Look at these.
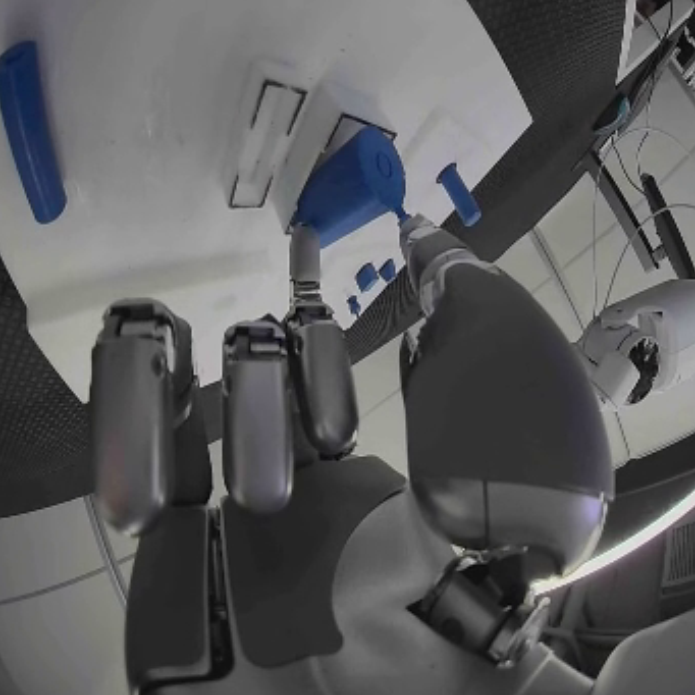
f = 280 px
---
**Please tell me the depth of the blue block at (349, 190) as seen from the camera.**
~11.2cm

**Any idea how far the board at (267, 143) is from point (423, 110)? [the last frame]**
~10.2cm

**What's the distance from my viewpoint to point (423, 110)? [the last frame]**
~13.8cm

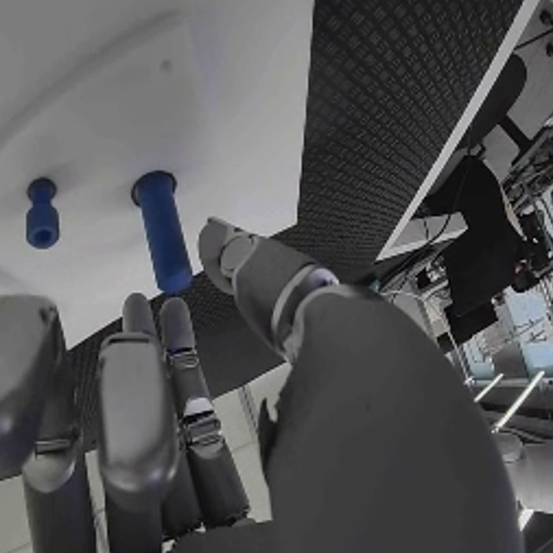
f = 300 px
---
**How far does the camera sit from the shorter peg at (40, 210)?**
~9.0cm

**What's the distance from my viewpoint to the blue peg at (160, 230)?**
~12.2cm

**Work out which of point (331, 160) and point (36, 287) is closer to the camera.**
point (36, 287)

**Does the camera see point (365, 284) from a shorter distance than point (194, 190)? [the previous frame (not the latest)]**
no

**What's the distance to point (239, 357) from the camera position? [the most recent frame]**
~64.1cm

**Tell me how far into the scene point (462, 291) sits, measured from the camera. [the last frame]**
~104.2cm

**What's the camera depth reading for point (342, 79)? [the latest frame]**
~15.1cm

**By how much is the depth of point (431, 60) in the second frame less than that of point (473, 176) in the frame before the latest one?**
8.4cm

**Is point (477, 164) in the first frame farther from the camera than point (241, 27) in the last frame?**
yes

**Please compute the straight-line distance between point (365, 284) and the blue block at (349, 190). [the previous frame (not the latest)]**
~17.4cm

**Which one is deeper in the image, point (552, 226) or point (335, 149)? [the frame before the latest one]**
point (552, 226)

